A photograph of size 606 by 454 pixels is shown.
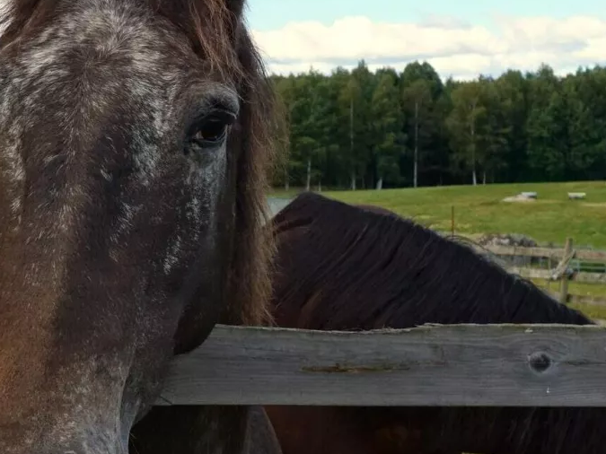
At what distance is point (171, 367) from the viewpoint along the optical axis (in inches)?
85.3

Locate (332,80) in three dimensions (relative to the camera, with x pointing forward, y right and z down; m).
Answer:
(61.39, 2.14, -10.69)

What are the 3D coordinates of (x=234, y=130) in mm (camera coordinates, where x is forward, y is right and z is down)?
(2263, -183, -259)

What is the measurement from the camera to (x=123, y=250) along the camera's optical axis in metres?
1.77

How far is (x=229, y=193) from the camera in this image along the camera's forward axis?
2197 mm

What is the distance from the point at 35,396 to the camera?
60.5 inches

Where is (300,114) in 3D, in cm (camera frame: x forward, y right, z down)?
(1965, -7, -263)

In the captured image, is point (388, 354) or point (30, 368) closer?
point (30, 368)

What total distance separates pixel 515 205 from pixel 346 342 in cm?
4794

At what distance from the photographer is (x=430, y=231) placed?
4.41 meters

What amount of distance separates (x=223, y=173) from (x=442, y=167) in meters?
76.7

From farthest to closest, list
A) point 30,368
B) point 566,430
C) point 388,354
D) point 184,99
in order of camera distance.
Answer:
point 566,430, point 388,354, point 184,99, point 30,368

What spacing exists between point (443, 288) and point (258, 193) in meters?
2.04

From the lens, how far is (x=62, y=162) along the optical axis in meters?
1.75

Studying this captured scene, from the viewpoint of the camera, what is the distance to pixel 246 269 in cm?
245

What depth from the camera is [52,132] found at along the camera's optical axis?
1.78 metres

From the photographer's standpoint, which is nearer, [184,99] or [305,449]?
[184,99]

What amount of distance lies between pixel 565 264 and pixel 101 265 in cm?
1977

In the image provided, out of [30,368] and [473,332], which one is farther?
[473,332]

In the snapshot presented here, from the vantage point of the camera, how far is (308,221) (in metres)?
4.77

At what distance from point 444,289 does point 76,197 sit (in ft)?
9.15

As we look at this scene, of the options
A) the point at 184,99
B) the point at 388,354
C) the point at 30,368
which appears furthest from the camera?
the point at 388,354

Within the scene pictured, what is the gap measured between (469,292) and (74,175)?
2.79m
